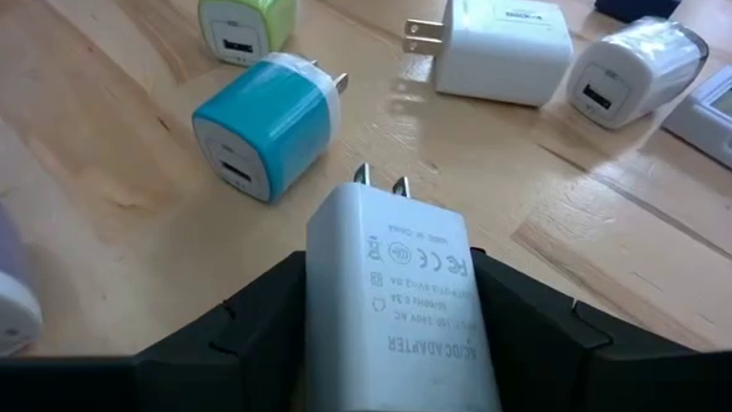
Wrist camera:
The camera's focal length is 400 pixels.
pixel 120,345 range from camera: 97 mm
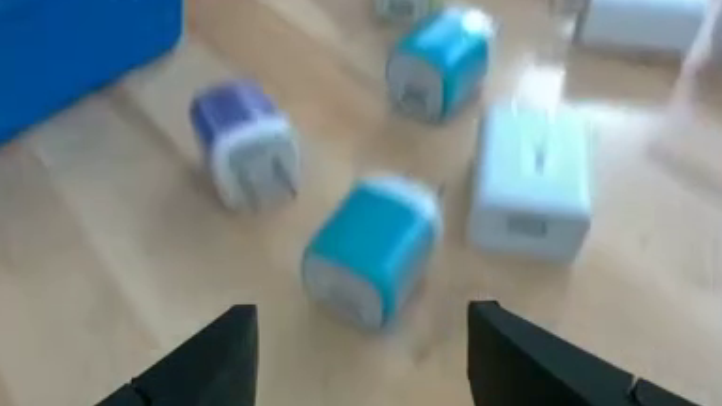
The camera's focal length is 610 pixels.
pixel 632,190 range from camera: 222 mm
